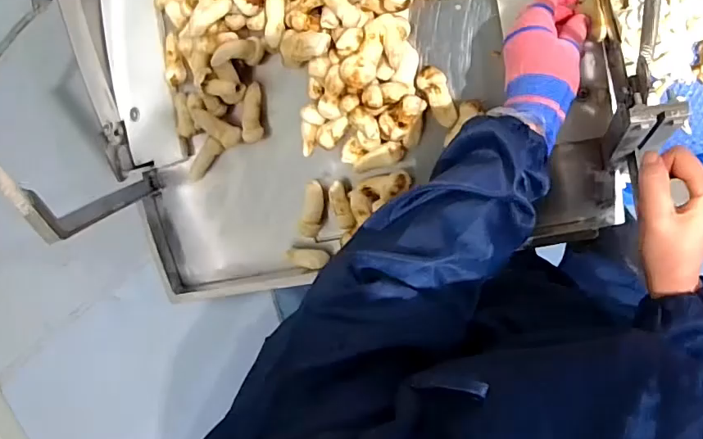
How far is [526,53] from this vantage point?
1.271 ft

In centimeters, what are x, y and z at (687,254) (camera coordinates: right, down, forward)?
(22.4, 2.5, 28.5)

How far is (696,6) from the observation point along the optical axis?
0.546 metres

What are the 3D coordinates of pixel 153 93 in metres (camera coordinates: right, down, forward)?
(-0.252, -0.147, 0.574)

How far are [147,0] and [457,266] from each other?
0.484 m

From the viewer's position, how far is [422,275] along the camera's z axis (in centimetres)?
34.0

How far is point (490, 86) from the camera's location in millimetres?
486

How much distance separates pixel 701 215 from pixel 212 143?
1.652ft

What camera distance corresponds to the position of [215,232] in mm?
635

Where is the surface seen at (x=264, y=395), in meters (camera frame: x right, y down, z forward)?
(-0.049, 0.088, 0.247)

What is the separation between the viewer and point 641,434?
186 millimetres

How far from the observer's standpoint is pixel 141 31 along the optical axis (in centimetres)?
55.3

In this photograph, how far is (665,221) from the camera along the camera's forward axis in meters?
0.281

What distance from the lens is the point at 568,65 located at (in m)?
0.373
